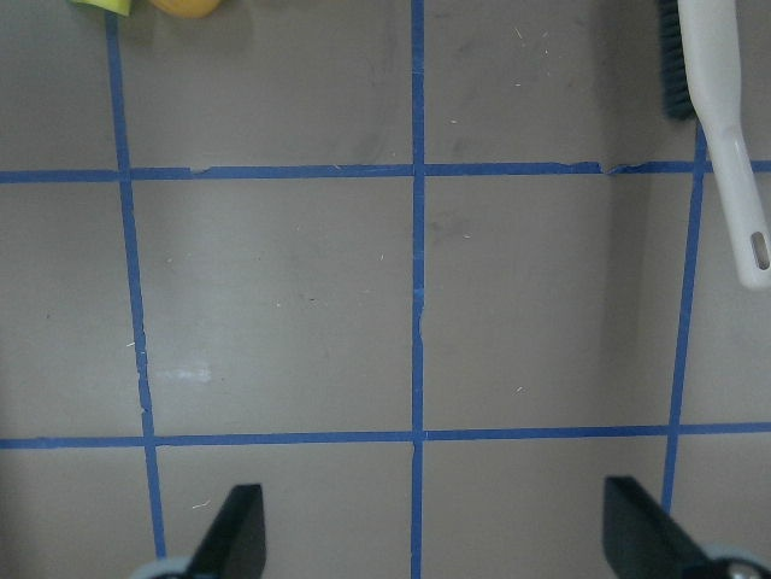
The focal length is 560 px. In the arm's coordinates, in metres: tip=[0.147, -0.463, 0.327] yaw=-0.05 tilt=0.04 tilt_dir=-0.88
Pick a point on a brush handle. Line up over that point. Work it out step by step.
Brush handle: at (729, 144)
Going straight down, the gripper lands at: (395, 307)
Offset right in the picture ≈ 0.242 m
Offset up in the picture ≈ 0.124 m
Picture right, in the arm's axes = (cos(yaw), sin(yaw)) = (cos(-0.05), sin(-0.05)) = (0.999, -0.050)
Picture up, in the arm's axes = (-sin(yaw), cos(yaw)) = (0.050, 0.999)
Move = offset right × picture right + offset up × picture up = 0.242 × (0.999, -0.050) + 0.124 × (0.050, 0.999) = (0.248, 0.112) m
New position = tip + move = (0.147, -0.463) + (0.248, 0.112) = (0.395, -0.351) m
Length of the move = √(0.248² + 0.112²) = 0.272 m
Already lined up (within 0.02 m)? 0.272 ≥ 0.02, so no
